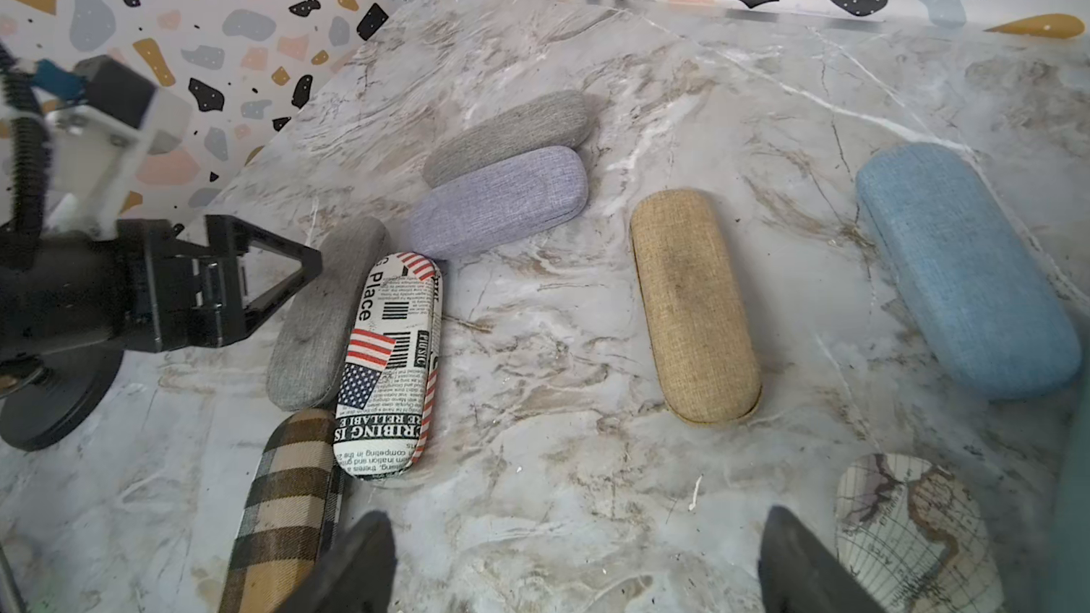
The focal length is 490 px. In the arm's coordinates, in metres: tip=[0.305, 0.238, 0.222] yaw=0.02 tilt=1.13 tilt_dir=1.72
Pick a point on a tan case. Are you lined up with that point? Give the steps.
Tan case: pixel (692, 309)
Where the gripper would land if lowered straight down: (685, 609)
Error right in the image ≈ 0.027 m
Error up in the image ≈ 0.139 m
Image right, in the arm's axes = (cos(yaw), sin(yaw)) = (cos(0.02), sin(0.02)) = (1.000, 0.020)
Image up, in the arm's axes = (-sin(yaw), cos(yaw)) = (-0.020, 1.000)
Move = error right × image right + error up × image up = 0.027 × (1.000, 0.020) + 0.139 × (-0.020, 1.000) = (0.024, 0.140) m
Target = tip + move = (0.305, 0.238) + (0.024, 0.140) = (0.329, 0.378) m
Length of the move = √(0.024² + 0.140²) = 0.142 m
Lined up (within 0.02 m)? 0.142 ≥ 0.02, so no
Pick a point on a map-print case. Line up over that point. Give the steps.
Map-print case: pixel (914, 562)
Where the gripper would land if lowered straight down: (685, 609)
Error right in the image ≈ 0.102 m
Error up in the image ≈ 0.012 m
Image right, in the arm's axes = (cos(yaw), sin(yaw)) = (cos(0.02), sin(0.02)) = (1.000, 0.020)
Image up, in the arm's axes = (-sin(yaw), cos(yaw)) = (-0.020, 1.000)
Move = error right × image right + error up × image up = 0.102 × (1.000, 0.020) + 0.012 × (-0.020, 1.000) = (0.102, 0.014) m
Target = tip + move = (0.305, 0.238) + (0.102, 0.014) = (0.407, 0.252) m
Length of the move = √(0.102² + 0.014²) = 0.103 m
Already lined up (within 0.02 m)? 0.103 ≥ 0.02, so no
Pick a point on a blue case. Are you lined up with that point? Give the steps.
Blue case: pixel (966, 269)
Where the gripper would land if lowered straight down: (685, 609)
Error right in the image ≈ 0.173 m
Error up in the image ≈ 0.139 m
Image right, in the arm's axes = (cos(yaw), sin(yaw)) = (cos(0.02), sin(0.02)) = (1.000, 0.020)
Image up, in the arm's axes = (-sin(yaw), cos(yaw)) = (-0.020, 1.000)
Move = error right × image right + error up × image up = 0.173 × (1.000, 0.020) + 0.139 × (-0.020, 1.000) = (0.170, 0.142) m
Target = tip + move = (0.305, 0.238) + (0.170, 0.142) = (0.475, 0.380) m
Length of the move = √(0.170² + 0.142²) = 0.222 m
Lined up (within 0.02 m)? 0.222 ≥ 0.02, so no
